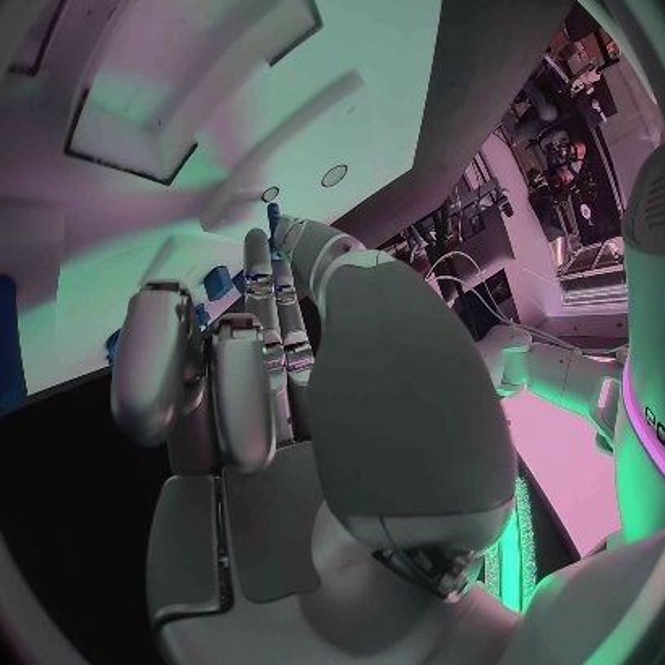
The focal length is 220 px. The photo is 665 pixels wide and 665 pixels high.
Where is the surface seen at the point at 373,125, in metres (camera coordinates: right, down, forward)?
(0.028, -0.109, 0.116)

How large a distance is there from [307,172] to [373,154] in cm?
6.6

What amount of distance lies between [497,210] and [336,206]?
1.459 meters

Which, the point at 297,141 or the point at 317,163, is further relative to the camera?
the point at 317,163

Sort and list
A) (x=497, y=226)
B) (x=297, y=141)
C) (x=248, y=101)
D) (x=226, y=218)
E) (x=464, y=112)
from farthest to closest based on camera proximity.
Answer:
(x=497, y=226) > (x=464, y=112) > (x=226, y=218) > (x=297, y=141) > (x=248, y=101)

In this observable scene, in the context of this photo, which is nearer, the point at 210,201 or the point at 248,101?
the point at 248,101

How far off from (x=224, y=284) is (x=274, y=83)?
0.432 feet

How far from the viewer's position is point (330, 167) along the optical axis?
0.132 meters

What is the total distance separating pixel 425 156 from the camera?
208 mm

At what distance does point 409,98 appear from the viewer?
0.342 ft

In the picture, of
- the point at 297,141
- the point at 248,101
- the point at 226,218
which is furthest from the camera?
the point at 226,218

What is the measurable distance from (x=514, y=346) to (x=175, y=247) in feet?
1.732

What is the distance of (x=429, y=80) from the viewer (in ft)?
0.311

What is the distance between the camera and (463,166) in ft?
0.988

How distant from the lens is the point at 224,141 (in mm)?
75

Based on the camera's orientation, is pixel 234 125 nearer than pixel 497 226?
Yes

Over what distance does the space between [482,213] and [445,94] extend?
1.409 metres

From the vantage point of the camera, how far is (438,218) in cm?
67.9

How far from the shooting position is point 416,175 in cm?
25.3

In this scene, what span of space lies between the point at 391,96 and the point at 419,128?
6.9 cm

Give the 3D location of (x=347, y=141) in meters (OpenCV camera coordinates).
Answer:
(0.010, -0.097, 0.117)

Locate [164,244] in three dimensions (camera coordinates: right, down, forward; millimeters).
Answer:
(-104, -41, 106)

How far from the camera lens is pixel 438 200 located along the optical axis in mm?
465
